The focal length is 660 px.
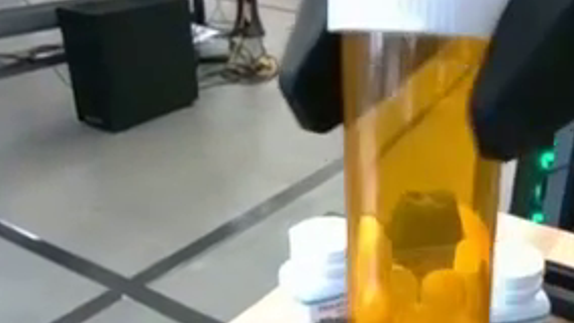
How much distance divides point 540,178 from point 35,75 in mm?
3210

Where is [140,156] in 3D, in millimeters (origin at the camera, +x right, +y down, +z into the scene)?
(-641, -12, 3197)

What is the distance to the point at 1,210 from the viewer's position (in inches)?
107.76

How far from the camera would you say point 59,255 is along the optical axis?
2.42 metres

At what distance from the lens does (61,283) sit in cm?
225.7

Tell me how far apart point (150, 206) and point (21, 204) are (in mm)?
480

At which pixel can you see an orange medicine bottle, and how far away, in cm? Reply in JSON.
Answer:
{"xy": [419, 235], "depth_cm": 9.9}

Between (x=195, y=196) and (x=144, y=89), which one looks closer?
(x=195, y=196)

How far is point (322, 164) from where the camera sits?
307.4cm

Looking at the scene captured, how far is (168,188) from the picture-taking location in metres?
2.88

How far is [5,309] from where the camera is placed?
2129mm

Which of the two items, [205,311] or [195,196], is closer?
[205,311]

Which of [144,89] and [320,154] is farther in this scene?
[144,89]

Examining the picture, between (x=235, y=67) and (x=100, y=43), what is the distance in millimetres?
1069

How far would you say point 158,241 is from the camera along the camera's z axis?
248.6 centimetres

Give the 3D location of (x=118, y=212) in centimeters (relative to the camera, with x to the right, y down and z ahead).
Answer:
(-62.9, 20.6, 269.7)

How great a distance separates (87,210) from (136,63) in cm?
99.2

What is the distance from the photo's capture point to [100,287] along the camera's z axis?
2.22m
